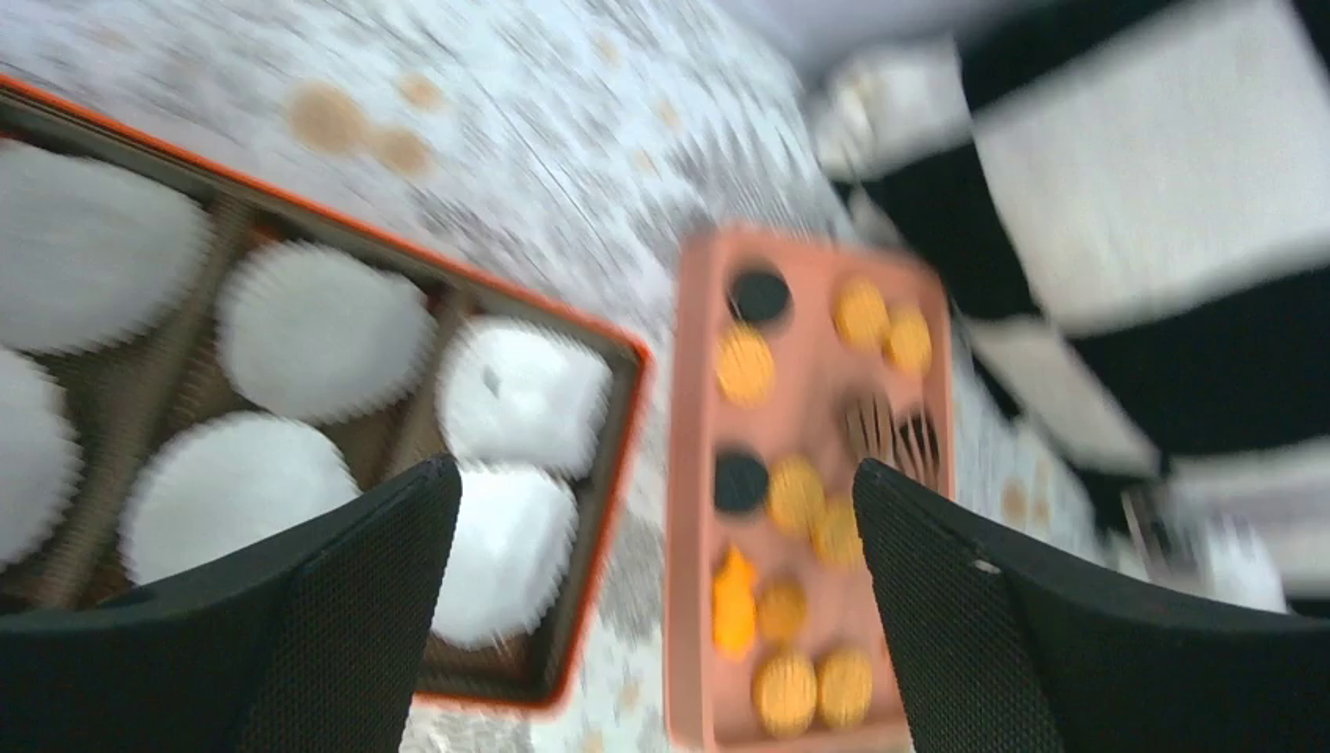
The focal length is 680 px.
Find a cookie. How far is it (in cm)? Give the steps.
Position in the image: (745, 364)
Edges: (744, 325), (744, 407)
Apparent size = 407 - 325 = 82 px
True size ≈ 5.4 cm
Depth = focal length × true size / apparent size = 680 × 5.4 / 82 = 44.8 cm
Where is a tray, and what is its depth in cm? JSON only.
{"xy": [690, 471], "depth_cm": 41.5}
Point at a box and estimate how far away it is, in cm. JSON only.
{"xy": [314, 221], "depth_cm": 31.3}
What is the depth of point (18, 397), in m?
0.279
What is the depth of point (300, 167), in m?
0.350
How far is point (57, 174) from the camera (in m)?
0.289
